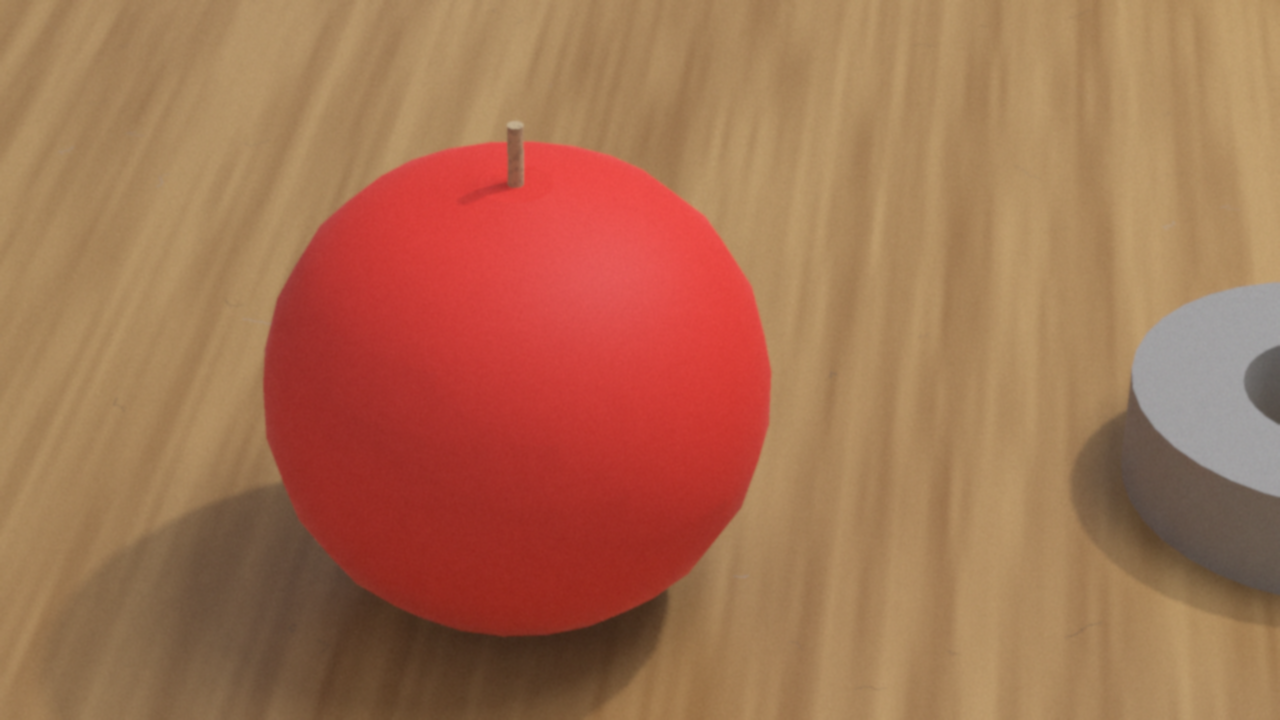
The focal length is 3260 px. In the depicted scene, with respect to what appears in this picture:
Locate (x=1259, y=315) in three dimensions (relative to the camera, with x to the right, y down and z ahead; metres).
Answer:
(0.108, -0.008, 0.570)

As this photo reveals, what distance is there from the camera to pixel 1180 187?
645 millimetres

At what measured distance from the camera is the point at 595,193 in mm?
496

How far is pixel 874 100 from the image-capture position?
0.673 m

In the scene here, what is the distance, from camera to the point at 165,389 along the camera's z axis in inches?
22.83

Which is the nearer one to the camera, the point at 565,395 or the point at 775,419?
the point at 565,395

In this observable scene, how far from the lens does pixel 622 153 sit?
65.3 cm

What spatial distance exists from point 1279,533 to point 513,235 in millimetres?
137

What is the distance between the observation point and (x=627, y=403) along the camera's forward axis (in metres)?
0.480

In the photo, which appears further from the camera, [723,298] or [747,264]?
[747,264]

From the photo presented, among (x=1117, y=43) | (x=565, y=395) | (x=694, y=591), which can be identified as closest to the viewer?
(x=565, y=395)

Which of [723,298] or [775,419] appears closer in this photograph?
[723,298]

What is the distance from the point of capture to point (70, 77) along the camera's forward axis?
67.7cm

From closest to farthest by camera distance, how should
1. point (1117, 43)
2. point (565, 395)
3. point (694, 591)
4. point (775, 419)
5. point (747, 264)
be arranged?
1. point (565, 395)
2. point (694, 591)
3. point (775, 419)
4. point (747, 264)
5. point (1117, 43)

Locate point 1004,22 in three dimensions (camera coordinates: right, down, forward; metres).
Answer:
(0.079, -0.073, 0.703)

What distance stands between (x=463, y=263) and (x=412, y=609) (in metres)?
0.057

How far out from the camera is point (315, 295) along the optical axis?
19.42 inches

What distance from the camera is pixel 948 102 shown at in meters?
0.673

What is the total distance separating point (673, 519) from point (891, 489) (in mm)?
76

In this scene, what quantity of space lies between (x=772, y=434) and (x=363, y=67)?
15.7cm

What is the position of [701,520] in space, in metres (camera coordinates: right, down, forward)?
(0.009, 0.024, 0.497)

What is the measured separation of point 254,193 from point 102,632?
14.0 cm

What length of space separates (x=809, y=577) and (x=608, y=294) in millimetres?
78
